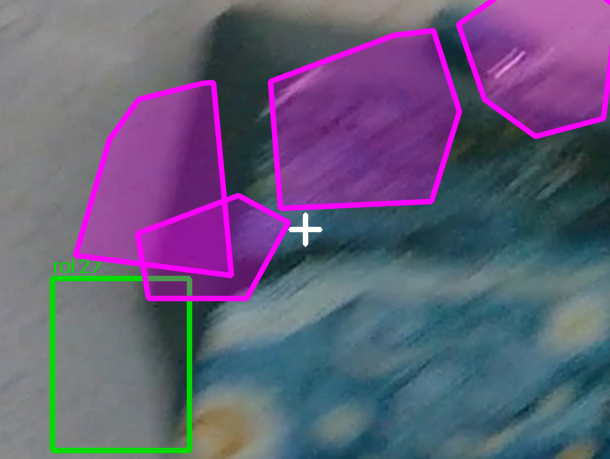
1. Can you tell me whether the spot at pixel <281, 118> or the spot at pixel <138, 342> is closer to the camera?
The spot at pixel <281, 118>
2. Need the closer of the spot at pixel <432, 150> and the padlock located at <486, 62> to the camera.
The spot at pixel <432, 150>
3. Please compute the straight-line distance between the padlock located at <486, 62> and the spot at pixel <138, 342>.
0.157 m
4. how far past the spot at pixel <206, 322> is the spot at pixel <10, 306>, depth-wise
0.063 m
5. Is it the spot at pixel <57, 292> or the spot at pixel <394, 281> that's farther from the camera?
The spot at pixel <57, 292>
